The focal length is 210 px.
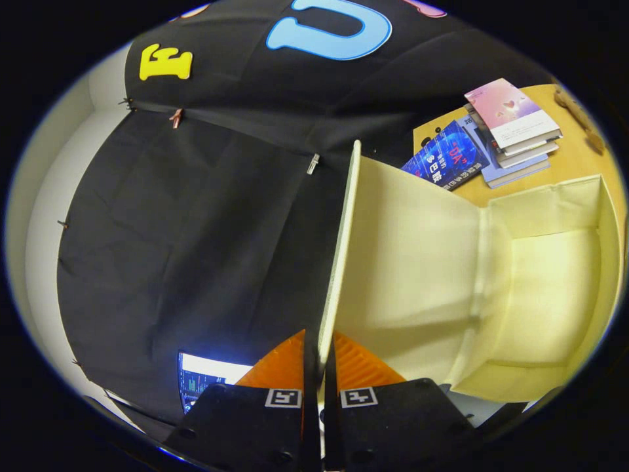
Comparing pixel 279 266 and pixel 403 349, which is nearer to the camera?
pixel 403 349

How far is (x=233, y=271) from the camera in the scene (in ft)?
2.382

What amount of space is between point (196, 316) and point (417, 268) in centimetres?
77.5

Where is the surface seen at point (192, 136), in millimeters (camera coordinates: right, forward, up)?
(-534, 738, 504)

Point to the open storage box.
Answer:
(551,288)

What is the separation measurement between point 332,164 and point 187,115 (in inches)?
29.60

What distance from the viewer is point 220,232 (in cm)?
73.1

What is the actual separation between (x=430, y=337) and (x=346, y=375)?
0.141 meters

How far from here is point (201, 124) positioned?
75.3 cm

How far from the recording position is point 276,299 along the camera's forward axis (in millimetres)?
756

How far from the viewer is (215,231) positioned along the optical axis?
72.5 centimetres

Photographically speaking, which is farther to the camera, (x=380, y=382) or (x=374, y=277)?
(x=374, y=277)

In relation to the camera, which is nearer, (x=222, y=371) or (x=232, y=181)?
(x=222, y=371)

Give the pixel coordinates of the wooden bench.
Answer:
[577,160]

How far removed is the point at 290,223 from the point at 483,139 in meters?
0.708

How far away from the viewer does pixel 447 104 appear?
1.560ft

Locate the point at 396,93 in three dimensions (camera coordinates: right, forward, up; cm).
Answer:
(25.9, 51.0, 53.6)

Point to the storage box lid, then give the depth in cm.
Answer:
(407, 255), 16.9 cm

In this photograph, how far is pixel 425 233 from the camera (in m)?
0.180

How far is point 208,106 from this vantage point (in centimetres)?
68.0
